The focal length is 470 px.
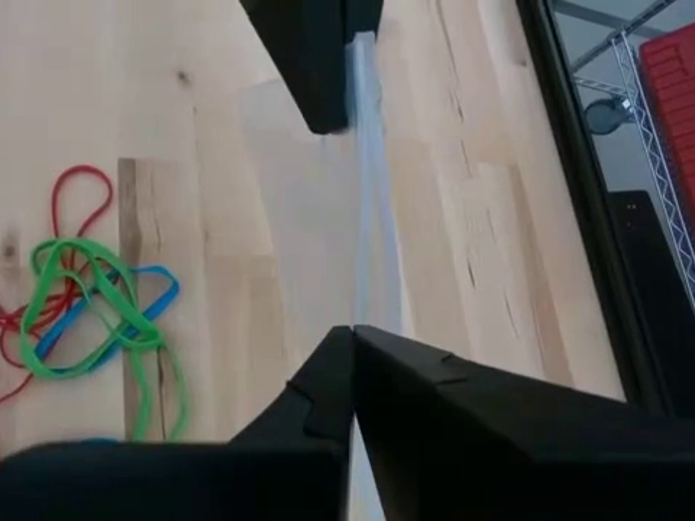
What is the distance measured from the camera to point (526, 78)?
1.435ft

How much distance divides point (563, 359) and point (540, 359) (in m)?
0.023

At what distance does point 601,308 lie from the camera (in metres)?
0.395

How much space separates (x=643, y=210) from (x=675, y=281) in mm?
111

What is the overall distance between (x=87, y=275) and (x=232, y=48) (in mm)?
176

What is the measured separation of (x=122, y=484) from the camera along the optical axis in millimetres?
33

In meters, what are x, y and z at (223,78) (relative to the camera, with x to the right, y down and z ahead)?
(-0.079, -0.116, 0.293)

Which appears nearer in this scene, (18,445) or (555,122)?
(18,445)

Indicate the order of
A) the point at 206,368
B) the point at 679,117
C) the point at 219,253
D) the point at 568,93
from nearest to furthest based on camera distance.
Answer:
1. the point at 206,368
2. the point at 219,253
3. the point at 568,93
4. the point at 679,117

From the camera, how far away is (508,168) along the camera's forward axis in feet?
1.286

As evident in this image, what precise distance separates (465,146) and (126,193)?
0.833 feet

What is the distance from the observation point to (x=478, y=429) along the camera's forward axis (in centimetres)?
5.3

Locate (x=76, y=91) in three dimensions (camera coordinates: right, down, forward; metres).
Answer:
(-0.151, -0.094, 0.248)

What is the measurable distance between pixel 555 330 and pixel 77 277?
32.5 cm

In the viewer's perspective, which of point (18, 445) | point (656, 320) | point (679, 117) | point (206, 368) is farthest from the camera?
point (679, 117)

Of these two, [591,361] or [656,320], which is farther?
[656,320]

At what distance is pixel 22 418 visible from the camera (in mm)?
196

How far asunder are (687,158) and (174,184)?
4.080 ft

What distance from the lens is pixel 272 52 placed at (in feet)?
0.382

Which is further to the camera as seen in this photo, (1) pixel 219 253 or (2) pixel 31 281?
(1) pixel 219 253

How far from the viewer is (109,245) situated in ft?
0.768

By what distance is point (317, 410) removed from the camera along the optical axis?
0.202ft

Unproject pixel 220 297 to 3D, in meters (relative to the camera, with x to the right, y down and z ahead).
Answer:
(-0.070, 0.020, 0.254)
